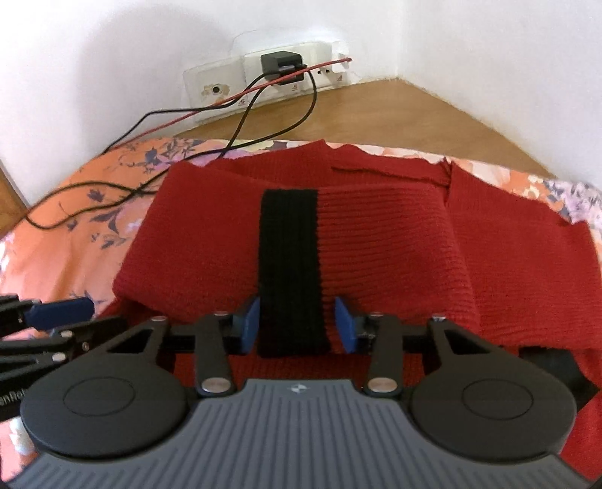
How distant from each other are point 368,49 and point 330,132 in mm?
251

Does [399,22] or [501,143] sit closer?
[501,143]

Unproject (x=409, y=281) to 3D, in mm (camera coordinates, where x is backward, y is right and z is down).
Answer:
(-162, 66, 27)

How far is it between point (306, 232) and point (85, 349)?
15.6cm

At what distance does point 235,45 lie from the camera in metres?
0.350

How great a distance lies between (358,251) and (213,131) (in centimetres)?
32.1

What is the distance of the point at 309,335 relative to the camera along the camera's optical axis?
0.512 ft

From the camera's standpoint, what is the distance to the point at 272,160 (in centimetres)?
28.9

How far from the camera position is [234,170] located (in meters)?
0.284

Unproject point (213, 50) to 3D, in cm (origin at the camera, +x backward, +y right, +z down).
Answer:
(-34.0, -13.0, -27.6)

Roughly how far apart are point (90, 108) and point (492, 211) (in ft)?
1.727

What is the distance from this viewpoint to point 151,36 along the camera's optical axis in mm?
278

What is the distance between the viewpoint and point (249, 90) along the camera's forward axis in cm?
31.1

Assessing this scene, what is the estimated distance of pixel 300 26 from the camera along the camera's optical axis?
1.215 feet

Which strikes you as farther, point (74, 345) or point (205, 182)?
point (205, 182)

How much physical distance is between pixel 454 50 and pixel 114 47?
21.40 inches

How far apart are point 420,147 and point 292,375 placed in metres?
0.319

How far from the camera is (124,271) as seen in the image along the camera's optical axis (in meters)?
0.185

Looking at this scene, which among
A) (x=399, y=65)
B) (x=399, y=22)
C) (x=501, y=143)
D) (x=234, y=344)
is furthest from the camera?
(x=399, y=65)

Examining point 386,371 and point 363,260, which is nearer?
point 386,371

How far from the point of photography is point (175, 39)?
30.0 cm

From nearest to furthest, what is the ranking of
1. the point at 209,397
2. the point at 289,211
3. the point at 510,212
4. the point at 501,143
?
the point at 209,397
the point at 289,211
the point at 510,212
the point at 501,143

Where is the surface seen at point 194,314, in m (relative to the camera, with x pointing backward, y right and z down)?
(-0.168, -0.068, 0.050)
